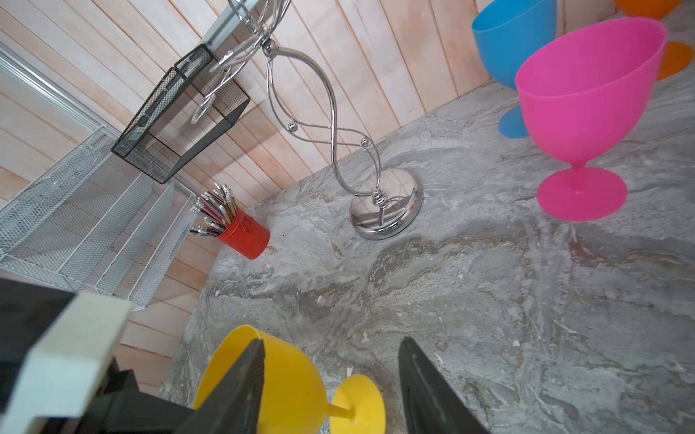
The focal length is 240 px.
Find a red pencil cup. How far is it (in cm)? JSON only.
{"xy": [247, 237], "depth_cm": 62.2}
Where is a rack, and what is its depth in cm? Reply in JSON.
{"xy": [83, 223], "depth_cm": 58.2}
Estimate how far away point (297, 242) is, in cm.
58.3
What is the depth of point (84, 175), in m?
0.579
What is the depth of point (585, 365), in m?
0.215
